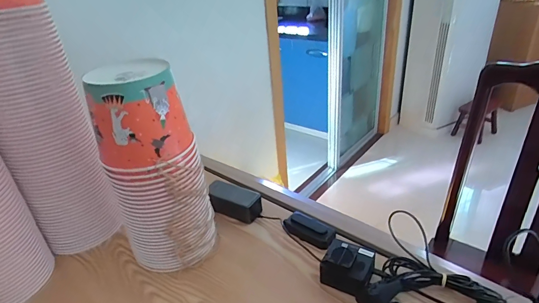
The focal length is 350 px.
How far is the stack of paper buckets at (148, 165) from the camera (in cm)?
60.4
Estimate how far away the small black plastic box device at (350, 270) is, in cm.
59.7
